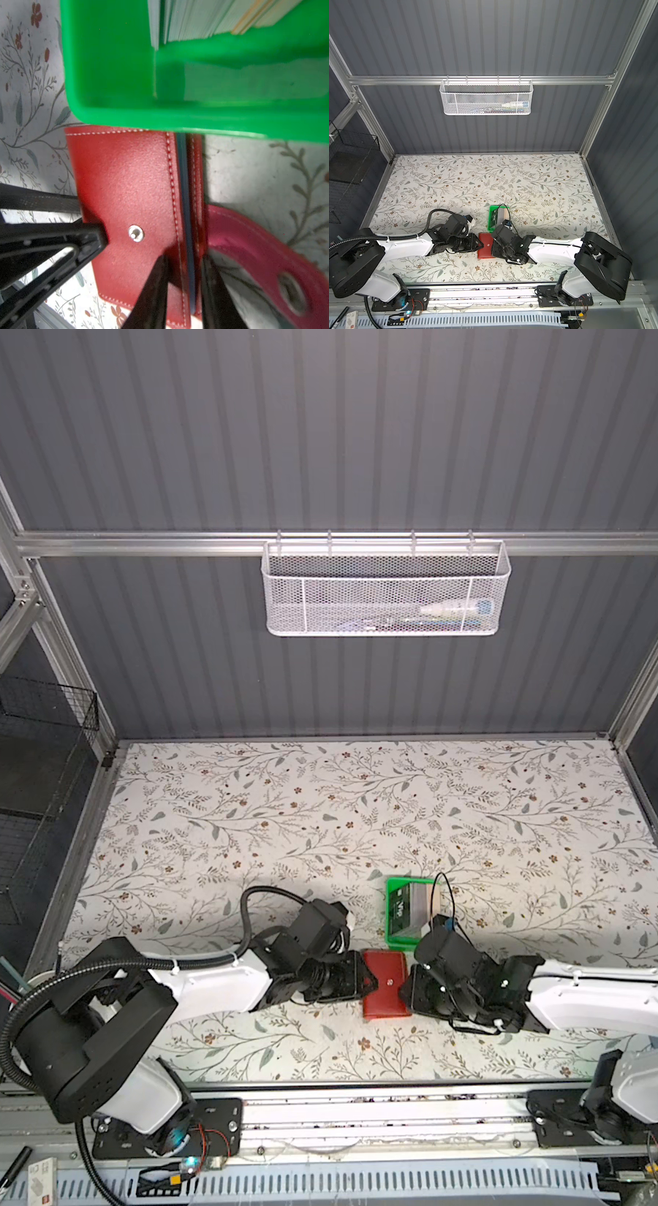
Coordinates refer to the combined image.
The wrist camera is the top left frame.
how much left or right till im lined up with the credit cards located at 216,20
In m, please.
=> right: 0.012 m
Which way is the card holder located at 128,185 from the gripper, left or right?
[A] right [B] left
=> B
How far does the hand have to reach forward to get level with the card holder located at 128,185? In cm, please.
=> 1.4 cm
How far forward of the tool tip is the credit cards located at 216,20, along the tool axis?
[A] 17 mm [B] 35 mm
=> A
